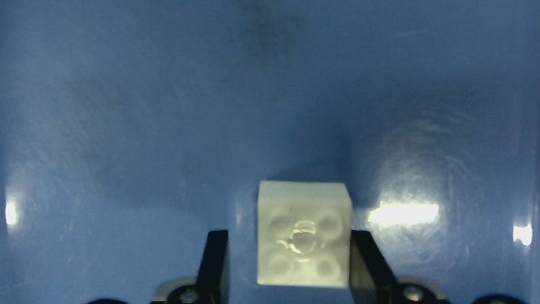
required end effector move to reach the white block near (302, 245): 2 millimetres right, 9 millimetres up, 14 millimetres back
